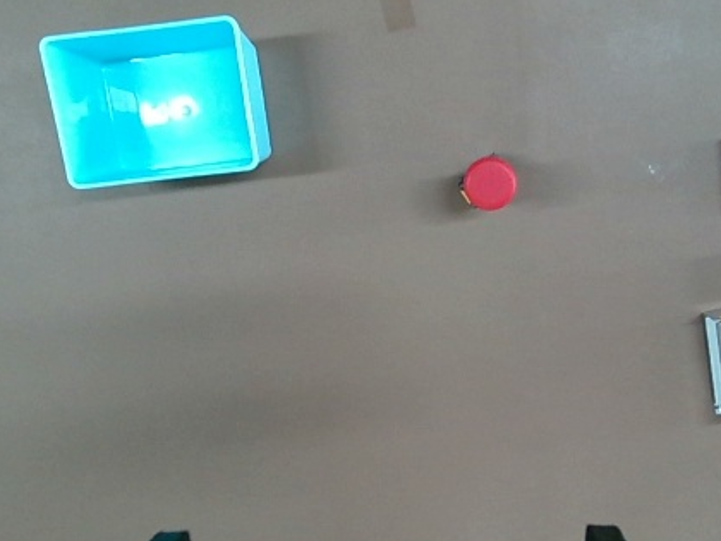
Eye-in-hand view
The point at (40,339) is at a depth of 62.2 cm.
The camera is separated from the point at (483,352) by 58.1 cm.
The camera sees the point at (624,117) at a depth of 53.3 cm.
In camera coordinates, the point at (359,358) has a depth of 59.4 cm.
